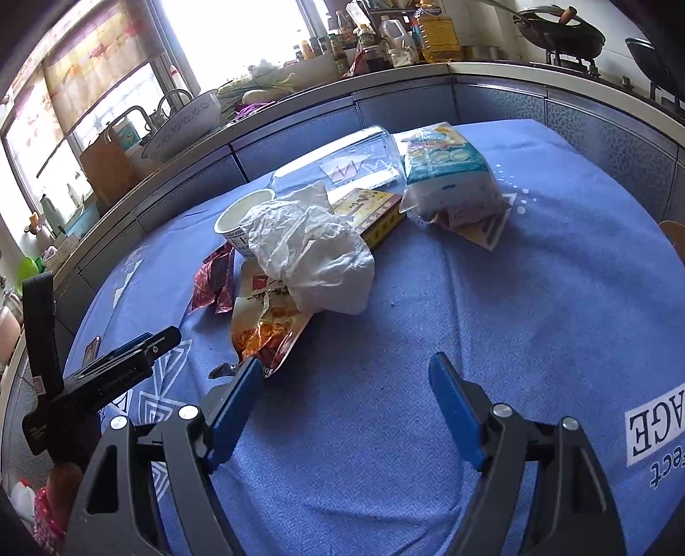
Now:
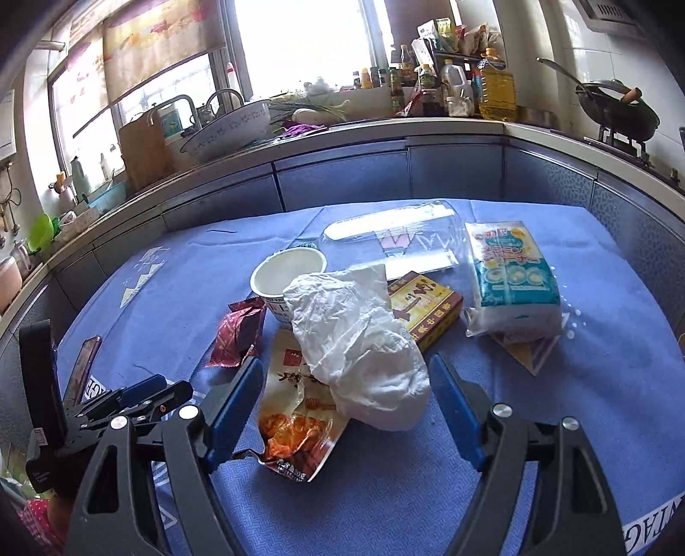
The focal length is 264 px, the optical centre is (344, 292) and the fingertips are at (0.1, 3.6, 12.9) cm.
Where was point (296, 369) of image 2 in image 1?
[263, 290]
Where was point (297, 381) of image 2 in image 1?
[263, 297]
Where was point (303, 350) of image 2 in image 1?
[259, 260]
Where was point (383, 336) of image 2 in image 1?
[322, 228]
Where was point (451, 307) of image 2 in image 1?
[392, 204]
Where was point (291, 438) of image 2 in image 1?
[259, 341]
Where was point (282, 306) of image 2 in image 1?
[242, 238]
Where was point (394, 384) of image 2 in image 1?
[336, 262]
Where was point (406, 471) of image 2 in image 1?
[373, 353]
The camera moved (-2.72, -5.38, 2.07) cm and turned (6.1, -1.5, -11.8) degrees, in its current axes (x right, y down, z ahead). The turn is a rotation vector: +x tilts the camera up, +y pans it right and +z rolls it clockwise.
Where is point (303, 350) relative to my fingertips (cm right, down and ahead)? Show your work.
Same point in image 1: (259, 260)
Lens distortion: small
Without the rotation = (259, 260) rotated by (-6.1, 1.5, 11.8) degrees = (273, 273)
Shift in y = 273 - 350 = -77 px
Pixels from centre = 273 - 292 = -19 px
Depth = (focal length * move down - pixels from centre * move ahead) / shift = (264 * (-5.38) - (-19) * 2.07) / (-77) = (-1420.32 - (-39.33)) / (-77) = -1380.99 / (-77) = 17.9 cm
Right of the camera = (x - centre x) * depth / focal length = (303 - 344) * 17.9 / 264 = -2.8 cm
Down from the camera = (y - centre y) * depth / focal length = (350 - 292) * 17.9 / 264 = 3.9 cm
From the fingertips = (right, down, depth) - fingertips = (-2.8, 3.9, 17.9) - (0.1, 3.6, 12.9) = (-2.9, 0.3, 5.0) cm
Between the fingers? no
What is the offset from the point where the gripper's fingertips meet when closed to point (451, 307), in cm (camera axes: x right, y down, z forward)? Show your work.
Same point in image 1: (392, 204)
Lens distortion: too large to triangulate
Depth by eye ~ 19.9 cm
Right of the camera ~ 8.6 cm
Down from the camera ~ 1.2 cm
From the fingertips = (right, down, depth) - fingertips = (8.6, 1.2, 19.9) - (0.1, 3.6, 12.9) = (8.5, -2.4, 7.0) cm
Between the fingers? no
